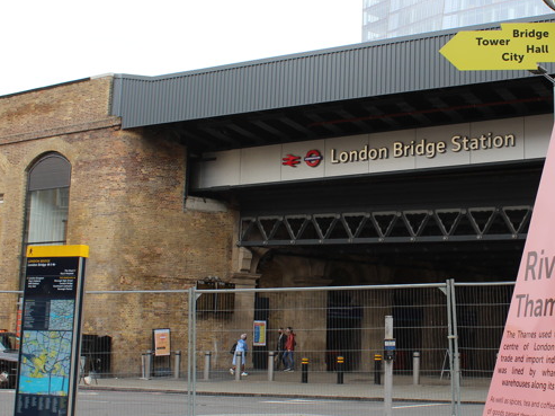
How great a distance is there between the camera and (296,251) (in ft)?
97.9

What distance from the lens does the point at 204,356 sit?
17.5 m

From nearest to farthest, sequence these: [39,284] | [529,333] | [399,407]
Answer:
[529,333]
[39,284]
[399,407]

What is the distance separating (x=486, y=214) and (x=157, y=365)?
12.6 m

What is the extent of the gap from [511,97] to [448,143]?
249 cm

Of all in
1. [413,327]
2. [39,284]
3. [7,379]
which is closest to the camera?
[39,284]

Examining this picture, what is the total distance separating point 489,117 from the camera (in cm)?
2215

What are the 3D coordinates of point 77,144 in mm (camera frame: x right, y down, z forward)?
(-6797, -2138, 27169)

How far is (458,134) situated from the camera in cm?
2250

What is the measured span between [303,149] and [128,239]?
20.8 feet

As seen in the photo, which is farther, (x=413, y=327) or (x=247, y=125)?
(x=247, y=125)

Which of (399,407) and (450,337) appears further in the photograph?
(399,407)

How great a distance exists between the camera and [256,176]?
26476mm

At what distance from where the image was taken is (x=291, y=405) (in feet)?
47.4

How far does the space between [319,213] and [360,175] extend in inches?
110

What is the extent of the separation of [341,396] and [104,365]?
4832mm

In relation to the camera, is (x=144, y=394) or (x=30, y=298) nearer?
(x=30, y=298)

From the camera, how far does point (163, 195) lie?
26.6m

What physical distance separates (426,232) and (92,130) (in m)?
12.5

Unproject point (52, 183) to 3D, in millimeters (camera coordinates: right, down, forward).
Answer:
(-7853, -859, 27954)

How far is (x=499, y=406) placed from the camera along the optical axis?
179 inches

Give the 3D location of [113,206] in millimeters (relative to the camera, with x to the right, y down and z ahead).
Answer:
(-5303, -31, 25735)

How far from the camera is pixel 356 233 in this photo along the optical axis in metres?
24.9
